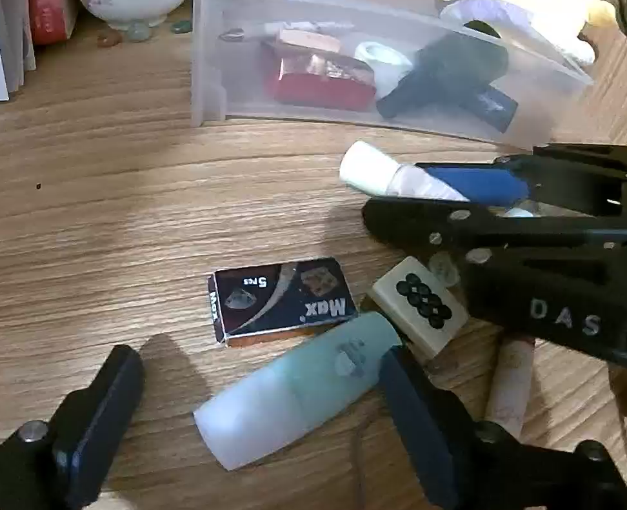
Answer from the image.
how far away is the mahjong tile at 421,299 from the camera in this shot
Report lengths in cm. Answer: 13.8 centimeters.
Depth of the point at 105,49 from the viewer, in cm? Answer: 23.0 centimeters.
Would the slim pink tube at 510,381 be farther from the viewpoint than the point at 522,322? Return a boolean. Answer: True
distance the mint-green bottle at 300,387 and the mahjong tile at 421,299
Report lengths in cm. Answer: 5.4 centimeters.
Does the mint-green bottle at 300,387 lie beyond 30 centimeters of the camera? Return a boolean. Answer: False
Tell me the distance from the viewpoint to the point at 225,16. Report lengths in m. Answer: 0.147 meters.
